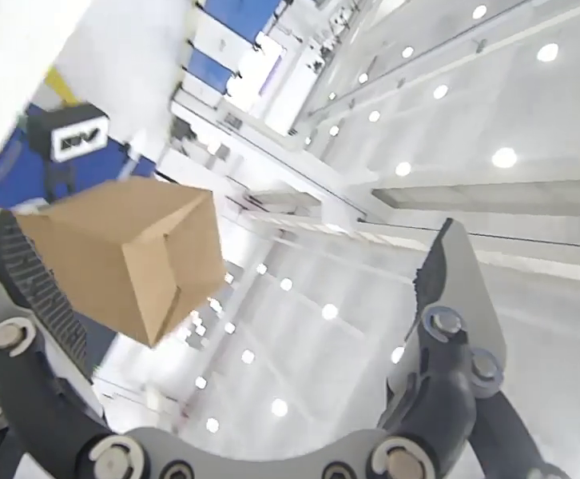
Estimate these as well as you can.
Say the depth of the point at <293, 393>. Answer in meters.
Roughly 7.22 meters.
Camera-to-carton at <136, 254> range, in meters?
The depth is 0.23 meters.
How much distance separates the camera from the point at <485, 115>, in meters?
Around 5.26 meters.
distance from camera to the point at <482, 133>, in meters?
5.25 meters.
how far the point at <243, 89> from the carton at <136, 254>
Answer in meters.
Straight line: 7.58 meters.
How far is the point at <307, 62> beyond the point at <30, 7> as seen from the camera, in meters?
Approximately 7.19 meters.
